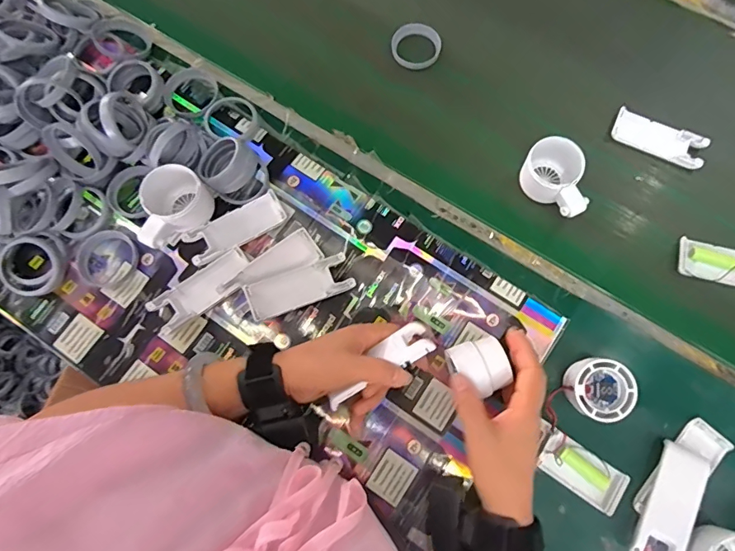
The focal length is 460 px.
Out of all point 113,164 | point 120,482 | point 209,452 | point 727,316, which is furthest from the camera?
point 113,164

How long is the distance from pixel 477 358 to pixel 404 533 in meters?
0.172

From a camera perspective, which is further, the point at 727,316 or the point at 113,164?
the point at 113,164

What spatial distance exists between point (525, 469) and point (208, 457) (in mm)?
237

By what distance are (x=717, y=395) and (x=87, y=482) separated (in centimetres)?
51.4

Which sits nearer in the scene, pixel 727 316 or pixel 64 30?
pixel 727 316

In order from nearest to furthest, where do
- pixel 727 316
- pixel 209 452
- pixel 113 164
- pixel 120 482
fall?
1. pixel 120 482
2. pixel 209 452
3. pixel 727 316
4. pixel 113 164

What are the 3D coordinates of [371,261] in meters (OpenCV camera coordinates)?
(0.006, -0.014, 0.487)

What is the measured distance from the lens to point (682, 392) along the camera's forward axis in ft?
1.395

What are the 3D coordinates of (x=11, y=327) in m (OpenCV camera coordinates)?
(-0.843, 0.123, 1.166)

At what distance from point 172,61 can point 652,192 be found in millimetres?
581

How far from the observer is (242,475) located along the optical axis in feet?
1.016

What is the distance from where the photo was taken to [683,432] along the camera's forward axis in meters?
0.417

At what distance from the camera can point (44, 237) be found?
1.706 ft

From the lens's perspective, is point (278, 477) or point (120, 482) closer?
point (120, 482)

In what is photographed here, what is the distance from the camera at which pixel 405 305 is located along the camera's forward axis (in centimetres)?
47.7

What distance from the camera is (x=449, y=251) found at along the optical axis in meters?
0.480

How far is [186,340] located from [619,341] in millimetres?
440

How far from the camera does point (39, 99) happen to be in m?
0.512

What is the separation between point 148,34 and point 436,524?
64.1 centimetres

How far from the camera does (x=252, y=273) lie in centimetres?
47.3

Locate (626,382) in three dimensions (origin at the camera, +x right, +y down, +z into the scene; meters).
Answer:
(0.232, 0.096, 0.393)

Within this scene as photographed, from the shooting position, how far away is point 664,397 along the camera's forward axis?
42.7cm
